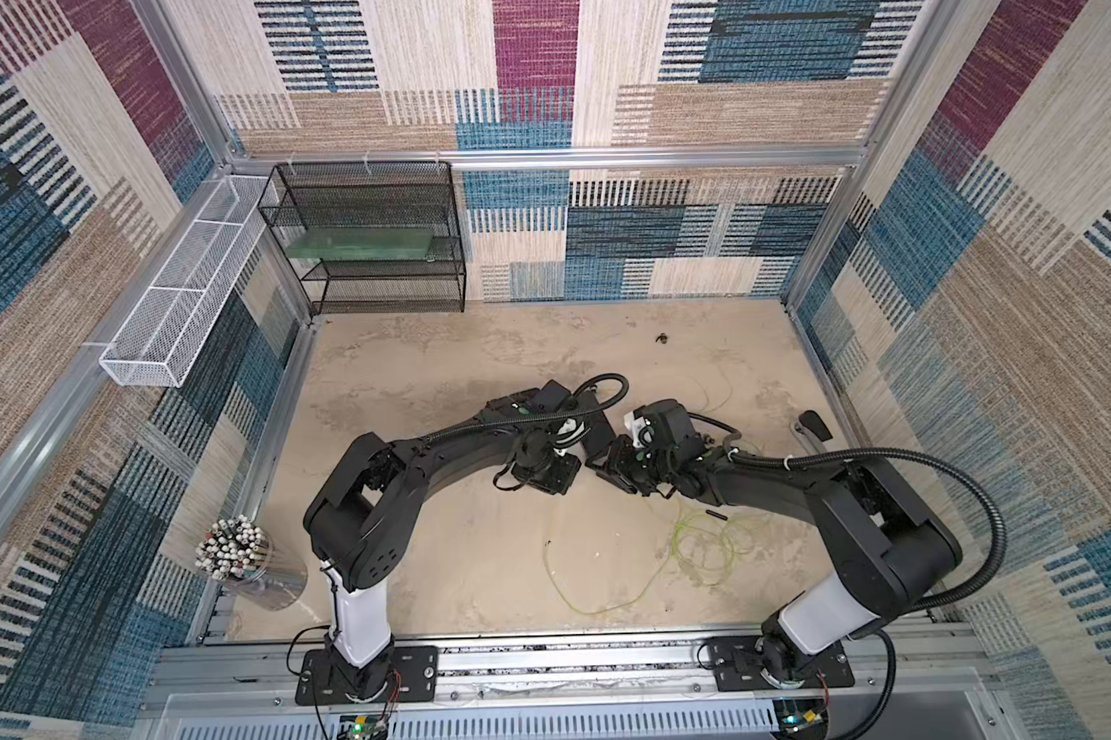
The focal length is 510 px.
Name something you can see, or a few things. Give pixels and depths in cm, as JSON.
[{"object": "green board on shelf", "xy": [302, 243], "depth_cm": 103.1}, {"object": "white wire mesh basket", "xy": [201, 290], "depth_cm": 72.7}, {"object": "clear cup of coloured sticks", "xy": [235, 552], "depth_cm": 68.3}, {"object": "black wire mesh shelf", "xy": [370, 237], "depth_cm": 108.3}]
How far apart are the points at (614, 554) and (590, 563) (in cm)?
4.4
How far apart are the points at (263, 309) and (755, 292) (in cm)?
114.9
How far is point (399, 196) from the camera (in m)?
1.043
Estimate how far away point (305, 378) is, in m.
1.125
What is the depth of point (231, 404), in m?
0.966
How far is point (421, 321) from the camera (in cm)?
120.9
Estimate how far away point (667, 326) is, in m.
1.193
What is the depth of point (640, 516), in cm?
90.9
